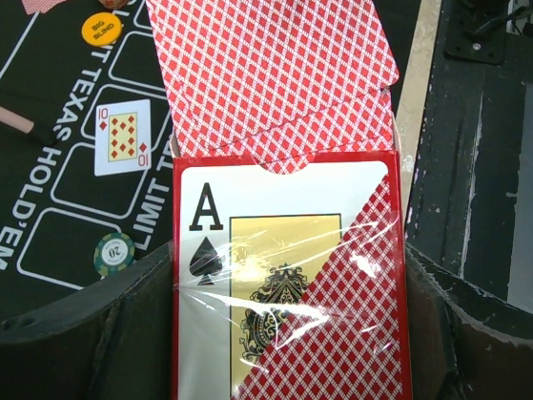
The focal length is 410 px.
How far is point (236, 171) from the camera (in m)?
0.115
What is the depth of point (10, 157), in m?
0.457
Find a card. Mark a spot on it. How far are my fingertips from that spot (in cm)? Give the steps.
Where the fingertips would meet: at (292, 242), depth ≈ 14.8 cm
Card: at (124, 117), depth ≈ 47.4 cm
Ahead = object depth − fingertip depth = 47.4 − 14.8 = 32.6 cm
Right of the fingertips ≈ -21.3 cm
Down from the fingertips ≈ -9.0 cm
Total distance = √(ahead² + right² + down²) = √(32.6² + (-21.3)² + (-9.0)²) = 40.0 cm
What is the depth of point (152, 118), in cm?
47.4
